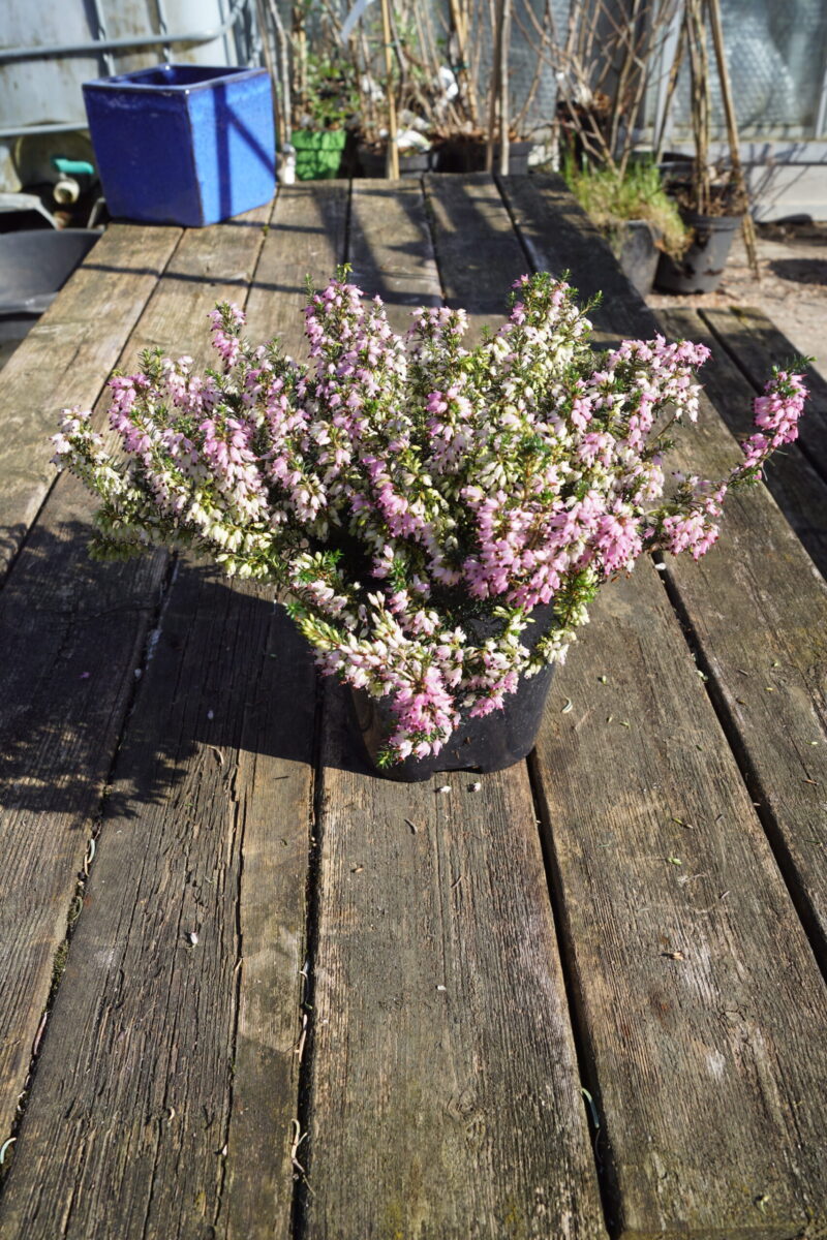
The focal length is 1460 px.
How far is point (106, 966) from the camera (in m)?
0.973
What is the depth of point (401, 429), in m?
0.964
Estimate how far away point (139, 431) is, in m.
0.987
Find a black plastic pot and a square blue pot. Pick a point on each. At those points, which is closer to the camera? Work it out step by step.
Black plastic pot: at (470, 734), depth ≈ 105.6 cm
Square blue pot: at (182, 142), depth ≈ 203.5 cm
Comparison: 105.6 < 203.5
Answer: black plastic pot
